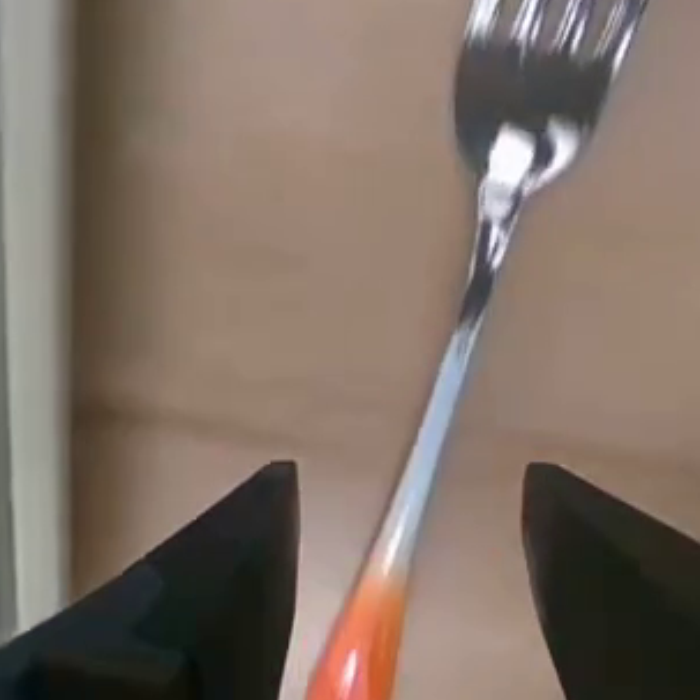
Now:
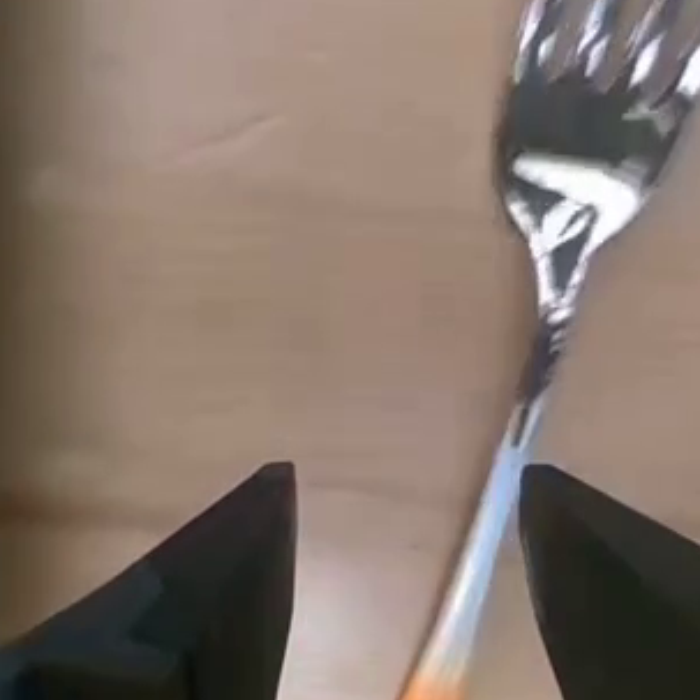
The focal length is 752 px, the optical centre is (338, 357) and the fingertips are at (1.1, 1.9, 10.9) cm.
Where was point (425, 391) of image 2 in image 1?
[387, 310]
